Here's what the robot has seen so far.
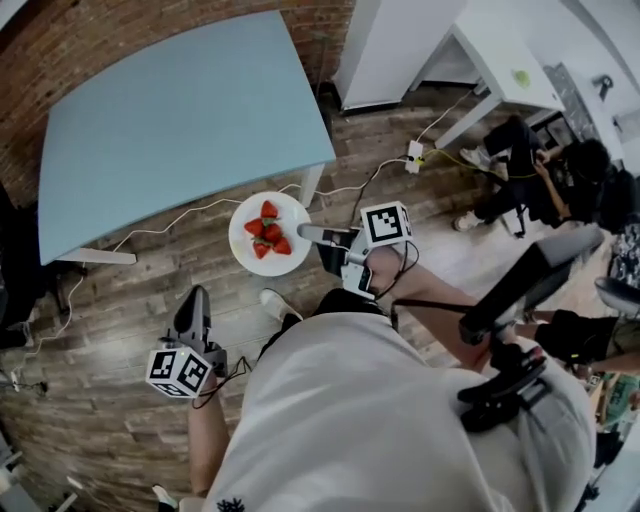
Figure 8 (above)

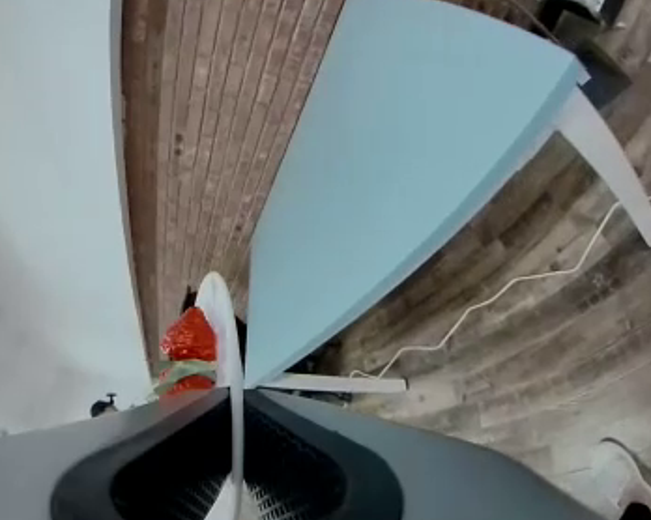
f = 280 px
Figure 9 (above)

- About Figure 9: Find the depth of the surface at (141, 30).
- 60.2 centimetres.
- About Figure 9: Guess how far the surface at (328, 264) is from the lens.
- 61.0 centimetres.
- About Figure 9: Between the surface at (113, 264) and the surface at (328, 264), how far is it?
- 134.5 centimetres.
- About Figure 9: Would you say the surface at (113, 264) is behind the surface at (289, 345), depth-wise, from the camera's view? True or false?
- True.
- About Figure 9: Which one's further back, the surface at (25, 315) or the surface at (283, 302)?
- The surface at (25, 315).
